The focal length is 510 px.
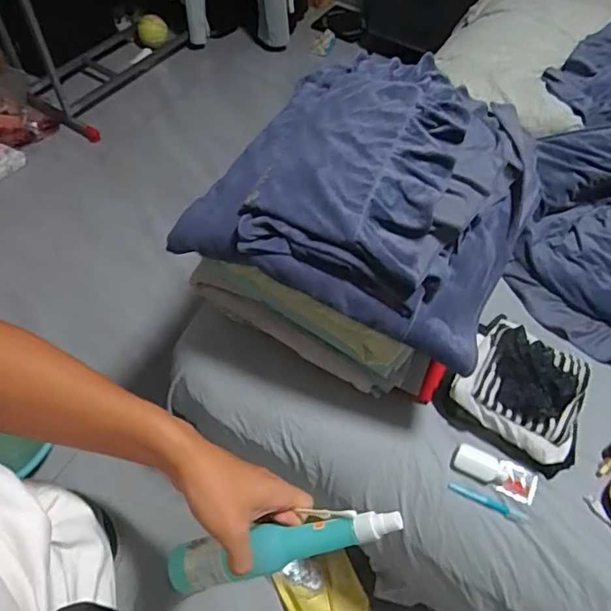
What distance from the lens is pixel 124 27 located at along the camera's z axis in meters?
2.384

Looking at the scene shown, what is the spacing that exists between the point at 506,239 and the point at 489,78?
686 millimetres

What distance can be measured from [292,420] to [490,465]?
15.05 inches

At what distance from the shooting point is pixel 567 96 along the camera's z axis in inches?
52.53

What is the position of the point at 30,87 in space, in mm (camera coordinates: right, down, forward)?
(-1104, -876, 2058)

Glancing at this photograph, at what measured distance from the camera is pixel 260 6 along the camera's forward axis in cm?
241.2

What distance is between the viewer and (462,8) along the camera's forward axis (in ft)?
7.282

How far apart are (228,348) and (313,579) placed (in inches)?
25.16

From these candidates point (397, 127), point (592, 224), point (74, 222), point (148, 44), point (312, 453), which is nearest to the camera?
point (397, 127)

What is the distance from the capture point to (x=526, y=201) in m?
0.944

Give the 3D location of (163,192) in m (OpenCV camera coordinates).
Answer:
(-0.601, -0.477, 2.172)

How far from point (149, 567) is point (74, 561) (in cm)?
17.7

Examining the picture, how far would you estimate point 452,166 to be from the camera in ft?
2.822

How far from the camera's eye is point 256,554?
0.451m

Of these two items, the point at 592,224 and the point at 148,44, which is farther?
the point at 148,44

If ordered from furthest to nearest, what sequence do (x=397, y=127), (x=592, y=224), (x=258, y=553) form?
(x=592, y=224) > (x=397, y=127) > (x=258, y=553)

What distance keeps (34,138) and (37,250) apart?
0.566 metres

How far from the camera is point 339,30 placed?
2.633 meters

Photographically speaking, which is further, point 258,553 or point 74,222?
point 74,222

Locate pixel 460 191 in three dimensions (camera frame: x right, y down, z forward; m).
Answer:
(0.262, -0.192, 0.866)

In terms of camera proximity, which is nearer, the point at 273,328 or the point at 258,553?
the point at 258,553

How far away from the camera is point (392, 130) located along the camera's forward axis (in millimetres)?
893

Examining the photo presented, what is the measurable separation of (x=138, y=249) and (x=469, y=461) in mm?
1327
